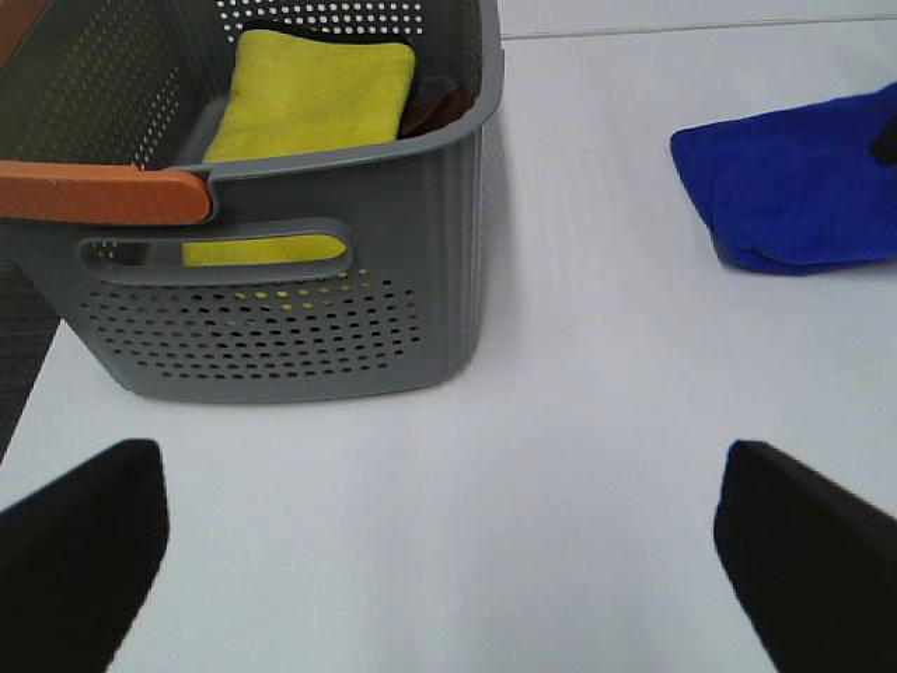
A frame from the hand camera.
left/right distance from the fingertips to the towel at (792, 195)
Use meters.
Best guess: 0.238 meters right.

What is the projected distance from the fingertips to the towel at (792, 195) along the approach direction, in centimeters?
36.0 centimeters in the pointing direction.

